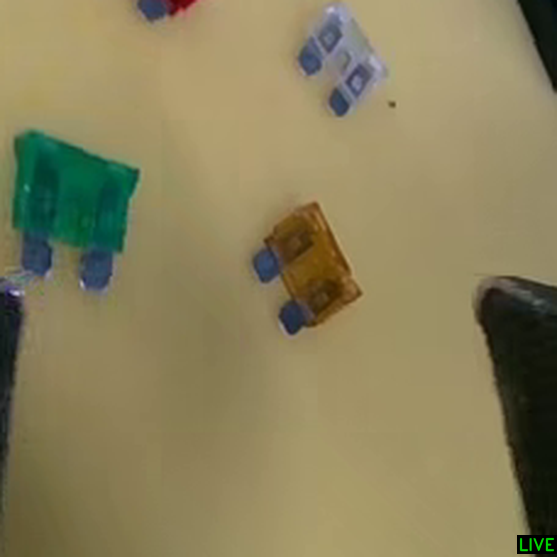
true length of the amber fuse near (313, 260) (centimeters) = 2
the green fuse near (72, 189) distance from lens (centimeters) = 13
